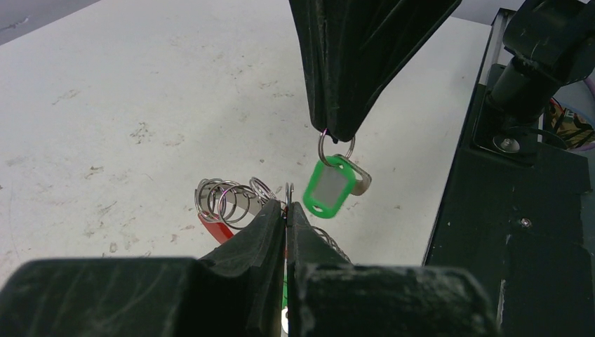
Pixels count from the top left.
- the surface at (297, 253) depth estimate: 8 centimeters
- the surface at (520, 93) depth estimate: 36 centimeters
- the surface at (158, 213) depth estimate: 30 centimeters
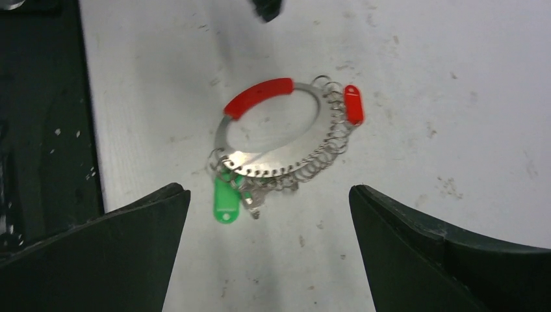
- the surface at (72, 160) depth estimate: 23 centimeters
- the surface at (510, 145) depth estimate: 37 centimeters
- the surface at (82, 145) depth estimate: 23 centimeters
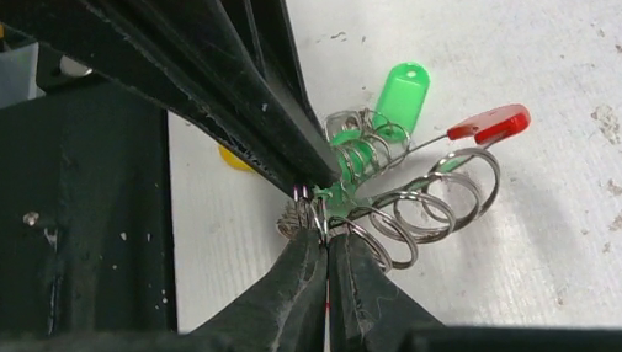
- the surface at (141, 58) depth estimate: 13 centimeters
- the surface at (230, 76) depth estimate: 14 centimeters
- the surface at (503, 184) depth estimate: 25 centimeters
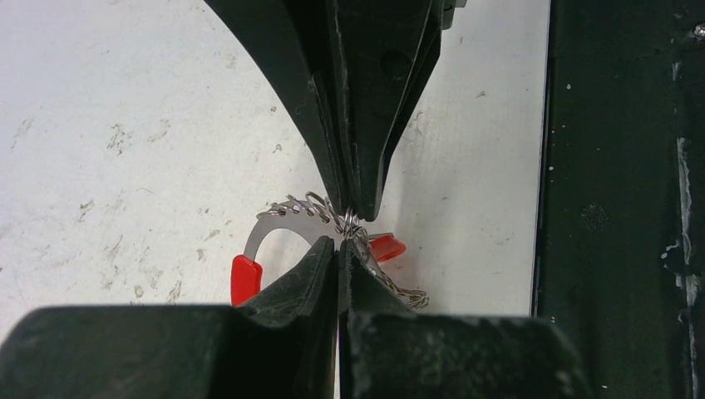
- the surface at (516, 105) depth estimate: 23 centimeters
- the surface at (648, 278) depth estimate: 18 centimeters
- the surface at (687, 219) depth estimate: 18 centimeters
